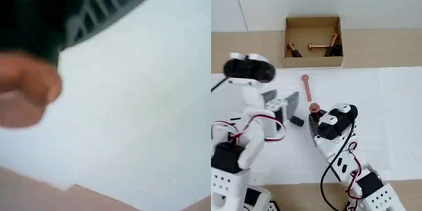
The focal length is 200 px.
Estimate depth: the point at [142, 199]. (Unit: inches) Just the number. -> 8.4
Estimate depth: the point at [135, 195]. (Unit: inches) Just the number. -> 8.5
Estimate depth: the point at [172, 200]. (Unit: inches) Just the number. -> 8.2
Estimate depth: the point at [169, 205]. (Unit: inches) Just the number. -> 8.0
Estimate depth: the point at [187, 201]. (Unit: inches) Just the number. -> 8.1
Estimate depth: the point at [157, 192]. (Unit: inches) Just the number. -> 8.5
